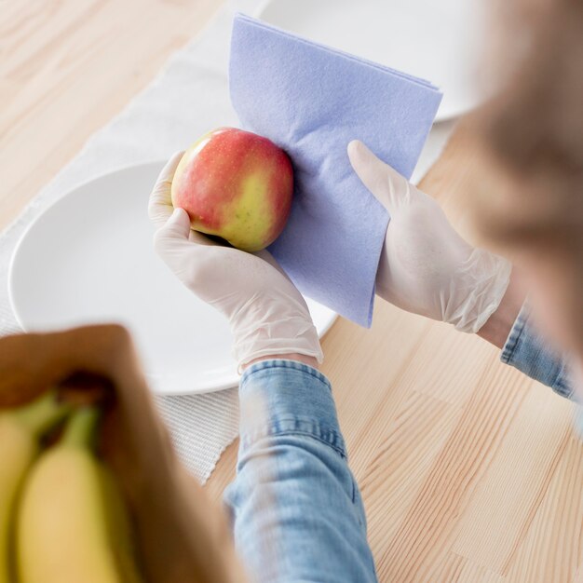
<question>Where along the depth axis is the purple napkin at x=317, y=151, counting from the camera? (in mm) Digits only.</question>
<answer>695</answer>
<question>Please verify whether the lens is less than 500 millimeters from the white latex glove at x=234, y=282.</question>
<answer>no</answer>
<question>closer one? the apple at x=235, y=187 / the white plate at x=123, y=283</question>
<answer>apple</answer>
